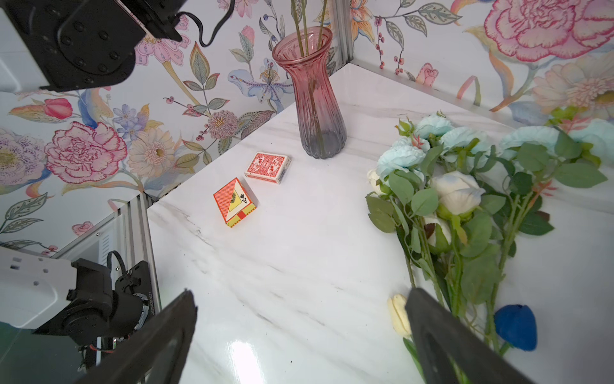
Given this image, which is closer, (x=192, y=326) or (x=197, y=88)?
(x=192, y=326)

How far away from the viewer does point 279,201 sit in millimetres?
458

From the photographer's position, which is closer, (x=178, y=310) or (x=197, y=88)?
(x=178, y=310)

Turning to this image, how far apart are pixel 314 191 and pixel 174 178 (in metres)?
0.450

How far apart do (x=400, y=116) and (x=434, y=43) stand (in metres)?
0.158

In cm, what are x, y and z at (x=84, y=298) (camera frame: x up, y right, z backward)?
(-14.5, -29.2, -29.0)

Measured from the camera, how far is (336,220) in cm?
39.7

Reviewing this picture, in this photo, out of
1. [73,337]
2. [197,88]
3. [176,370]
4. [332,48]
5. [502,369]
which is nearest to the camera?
[502,369]

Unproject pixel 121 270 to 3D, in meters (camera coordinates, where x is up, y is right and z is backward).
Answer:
(-0.169, -0.375, -0.451)

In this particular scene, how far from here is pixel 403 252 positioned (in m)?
0.335

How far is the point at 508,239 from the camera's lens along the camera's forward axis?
0.291 metres

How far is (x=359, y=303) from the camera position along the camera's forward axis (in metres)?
0.316

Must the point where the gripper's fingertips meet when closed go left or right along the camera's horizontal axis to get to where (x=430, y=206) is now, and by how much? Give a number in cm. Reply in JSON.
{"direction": "right", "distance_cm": 17.2}

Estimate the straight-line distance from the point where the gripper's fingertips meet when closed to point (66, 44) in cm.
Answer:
23.0

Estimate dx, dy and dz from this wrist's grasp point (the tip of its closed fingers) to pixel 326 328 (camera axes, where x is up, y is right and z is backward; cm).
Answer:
(-14.4, 3.8, -21.6)

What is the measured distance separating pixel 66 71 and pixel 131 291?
1.344ft

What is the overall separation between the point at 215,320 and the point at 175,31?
1.262 ft

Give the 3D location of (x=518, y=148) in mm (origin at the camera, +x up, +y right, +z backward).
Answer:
(51, 333, -325)

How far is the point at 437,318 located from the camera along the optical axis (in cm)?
7.7

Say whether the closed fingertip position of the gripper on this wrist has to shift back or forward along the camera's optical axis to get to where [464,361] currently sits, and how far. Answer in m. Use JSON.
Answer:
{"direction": "back", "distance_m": 0.030}

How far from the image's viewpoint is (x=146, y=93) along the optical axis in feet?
1.618

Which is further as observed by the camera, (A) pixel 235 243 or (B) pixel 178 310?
(A) pixel 235 243

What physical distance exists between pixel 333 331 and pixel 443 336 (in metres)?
0.275

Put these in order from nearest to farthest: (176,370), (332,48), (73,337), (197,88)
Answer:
(176,370)
(73,337)
(197,88)
(332,48)

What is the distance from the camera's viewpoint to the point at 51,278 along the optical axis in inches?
10.56

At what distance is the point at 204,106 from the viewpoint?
1.890ft

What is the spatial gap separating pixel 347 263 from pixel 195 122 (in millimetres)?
514
